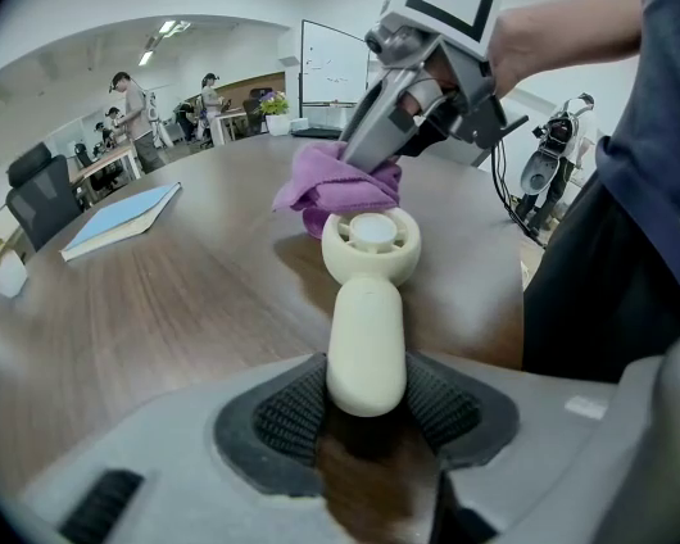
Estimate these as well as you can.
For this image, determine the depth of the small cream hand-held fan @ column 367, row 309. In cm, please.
10.1 centimetres.
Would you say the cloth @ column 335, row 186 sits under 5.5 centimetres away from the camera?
no
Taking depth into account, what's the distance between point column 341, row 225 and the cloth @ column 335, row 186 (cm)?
I get 3.0 centimetres.
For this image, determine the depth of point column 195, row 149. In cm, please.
That's 327.5 centimetres.
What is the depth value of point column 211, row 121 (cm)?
It's roughly 266.3 centimetres from the lens.
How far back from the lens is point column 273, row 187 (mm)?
About 272 millimetres.
